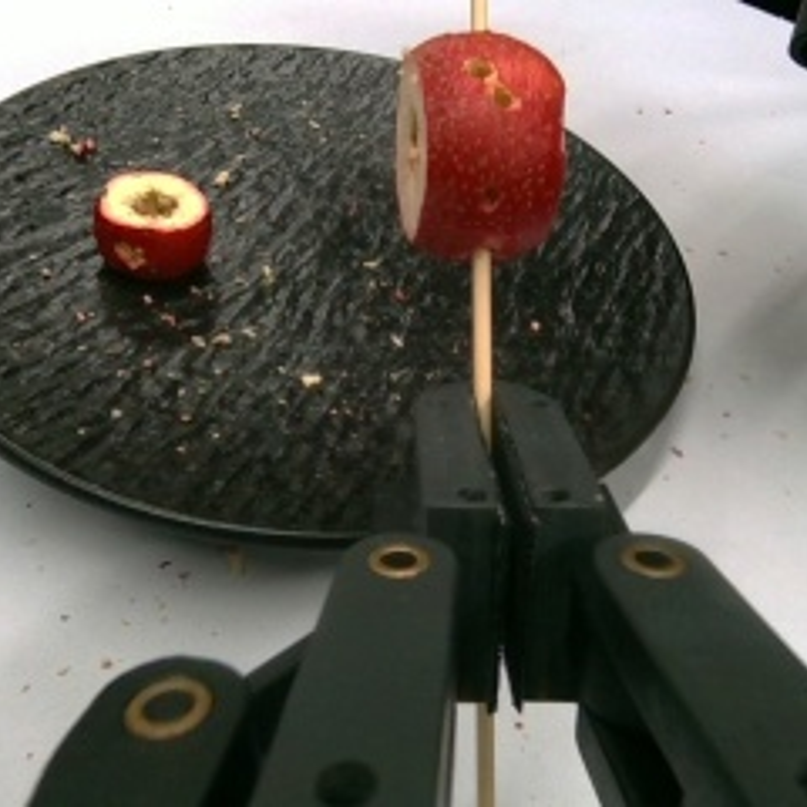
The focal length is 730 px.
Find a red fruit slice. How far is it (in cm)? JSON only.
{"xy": [152, 210], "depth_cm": 19.3}
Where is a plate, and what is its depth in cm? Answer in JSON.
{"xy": [203, 395], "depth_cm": 16.6}
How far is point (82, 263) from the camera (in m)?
0.190
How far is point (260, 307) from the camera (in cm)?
19.2
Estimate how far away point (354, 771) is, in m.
0.049
